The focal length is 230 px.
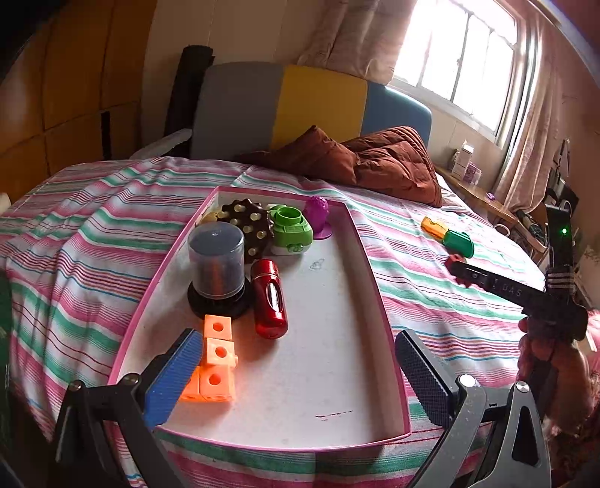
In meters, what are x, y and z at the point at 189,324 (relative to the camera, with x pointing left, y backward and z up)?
(0.088, -0.168, -0.050)

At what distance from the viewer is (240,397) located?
13.3 centimetres

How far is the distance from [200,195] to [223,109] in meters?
0.752

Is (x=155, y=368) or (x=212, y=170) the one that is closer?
(x=155, y=368)

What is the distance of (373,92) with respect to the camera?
79.9 centimetres

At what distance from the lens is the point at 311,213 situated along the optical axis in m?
0.286

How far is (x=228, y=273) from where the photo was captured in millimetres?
160

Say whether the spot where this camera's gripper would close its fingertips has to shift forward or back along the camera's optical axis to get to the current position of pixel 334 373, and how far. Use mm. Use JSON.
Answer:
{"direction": "forward", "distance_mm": 28}

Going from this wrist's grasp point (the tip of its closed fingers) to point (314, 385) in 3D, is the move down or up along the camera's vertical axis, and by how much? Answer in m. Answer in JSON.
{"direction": "down", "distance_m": 0.054}

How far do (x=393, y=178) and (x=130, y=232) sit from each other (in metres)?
0.521

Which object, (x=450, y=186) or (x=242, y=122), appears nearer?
(x=242, y=122)

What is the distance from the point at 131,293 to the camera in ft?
0.587

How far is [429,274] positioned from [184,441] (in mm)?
340

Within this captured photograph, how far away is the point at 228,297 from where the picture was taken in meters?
0.172

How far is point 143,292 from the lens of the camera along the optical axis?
18.3 cm

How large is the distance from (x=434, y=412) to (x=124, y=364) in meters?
0.172

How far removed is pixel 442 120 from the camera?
41.41 inches

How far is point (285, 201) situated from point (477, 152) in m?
1.709

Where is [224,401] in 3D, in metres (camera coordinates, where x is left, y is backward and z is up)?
(0.049, -0.128, -0.092)

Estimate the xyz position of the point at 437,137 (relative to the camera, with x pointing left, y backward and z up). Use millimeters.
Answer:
(-894, -1120, 801)

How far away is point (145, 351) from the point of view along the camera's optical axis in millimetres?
138

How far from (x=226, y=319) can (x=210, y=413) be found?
70 mm

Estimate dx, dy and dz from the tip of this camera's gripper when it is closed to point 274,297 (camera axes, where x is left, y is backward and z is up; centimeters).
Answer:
(1.8, -4.6, 0.8)

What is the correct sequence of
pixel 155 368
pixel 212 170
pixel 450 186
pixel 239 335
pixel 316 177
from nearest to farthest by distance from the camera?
pixel 155 368 → pixel 239 335 → pixel 212 170 → pixel 316 177 → pixel 450 186

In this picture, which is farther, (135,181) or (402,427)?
(135,181)

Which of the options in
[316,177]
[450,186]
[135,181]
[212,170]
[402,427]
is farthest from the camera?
[450,186]

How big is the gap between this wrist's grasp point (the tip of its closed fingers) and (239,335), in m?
0.065
